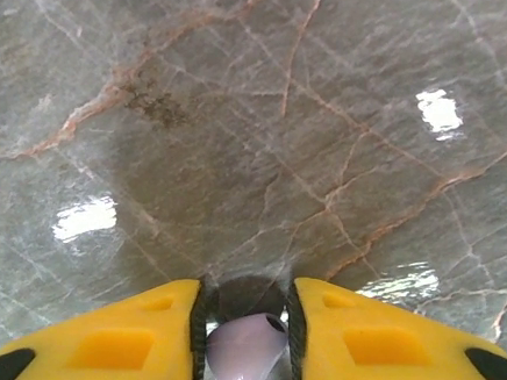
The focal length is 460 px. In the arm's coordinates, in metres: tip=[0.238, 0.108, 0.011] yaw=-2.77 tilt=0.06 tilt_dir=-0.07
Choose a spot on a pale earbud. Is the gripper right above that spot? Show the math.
Pale earbud: at (244, 358)
Going straight down, the gripper lands at: (249, 298)
Error right in the picture ≈ 0.000 m
Error up in the picture ≈ -0.008 m
Picture right, in the arm's axes = (cos(yaw), sin(yaw)) = (cos(-2.77), sin(-2.77)) = (-0.932, -0.363)
Picture up, in the arm's axes = (-sin(yaw), cos(yaw)) = (0.363, -0.932)
Move = error right × picture right + error up × picture up = 0.000 × (-0.932, -0.363) + (-0.008) × (0.363, -0.932) = (-0.003, 0.007) m
Target = tip + move = (0.238, 0.108) + (-0.003, 0.007) = (0.235, 0.115) m
Distance to move = √((-0.003)² + 0.007²) = 0.008 m
Lined up (within 0.02 m)? 0.008 < 0.02, so yes
